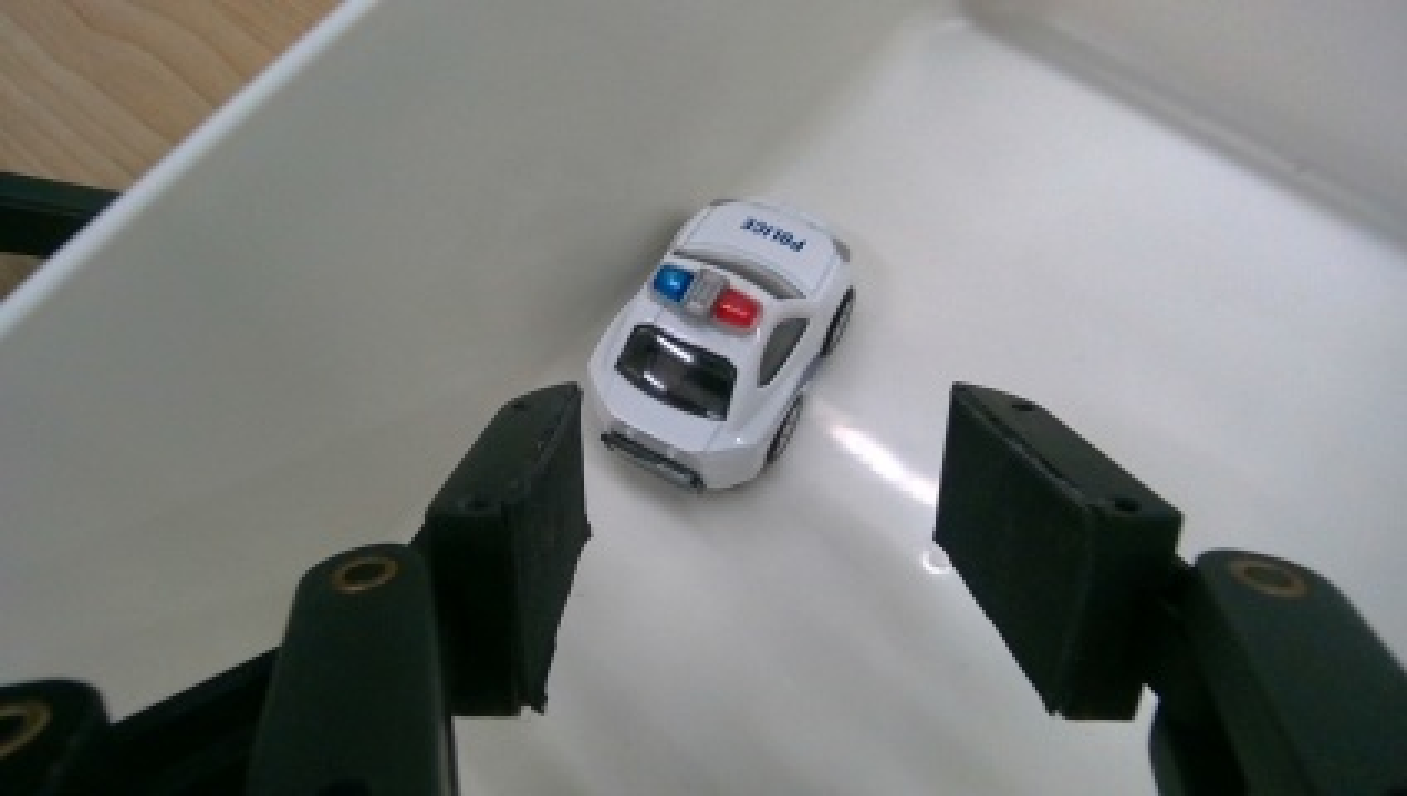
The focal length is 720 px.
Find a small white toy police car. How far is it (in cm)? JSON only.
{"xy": [721, 349], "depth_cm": 13.1}
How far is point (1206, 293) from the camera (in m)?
0.16
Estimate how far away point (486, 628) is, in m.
0.07
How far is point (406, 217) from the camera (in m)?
0.11
